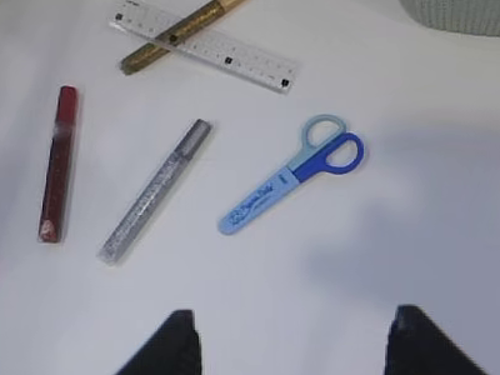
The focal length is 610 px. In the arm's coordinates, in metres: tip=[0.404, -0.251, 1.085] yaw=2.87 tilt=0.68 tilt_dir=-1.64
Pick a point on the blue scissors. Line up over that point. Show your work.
Blue scissors: pixel (309, 163)
Where the gripper would land: (355, 336)
Gap right in the picture: about -0.030 m
Gap up in the picture: about 0.126 m
Picture right, in the arm's axes = (cos(yaw), sin(yaw)) = (cos(2.87), sin(2.87)) = (-0.963, 0.268)
Picture up, in the arm's axes = (-sin(yaw), cos(yaw)) = (-0.268, -0.963)
Move = gap right * picture right + gap up * picture up = -0.030 * (-0.963, 0.268) + 0.126 * (-0.268, -0.963) = (-0.005, -0.129) m
New position = tip + move = (0.404, -0.251) + (-0.005, -0.129) = (0.399, -0.380) m
Distance to move = sqrt((-0.005)^2 + (-0.129)^2) = 0.129 m
Lined up already (within 0.02 m)? 0.129 >= 0.02, so no
